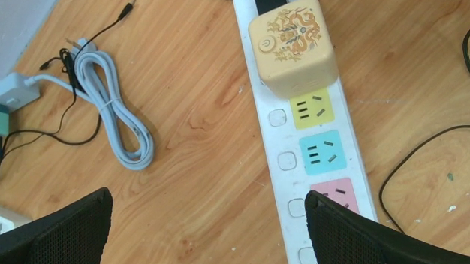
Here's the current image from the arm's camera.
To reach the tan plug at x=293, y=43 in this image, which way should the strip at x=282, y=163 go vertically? up
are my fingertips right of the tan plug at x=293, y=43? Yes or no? no
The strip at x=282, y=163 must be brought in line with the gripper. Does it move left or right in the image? left
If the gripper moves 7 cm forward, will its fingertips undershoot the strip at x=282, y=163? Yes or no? yes
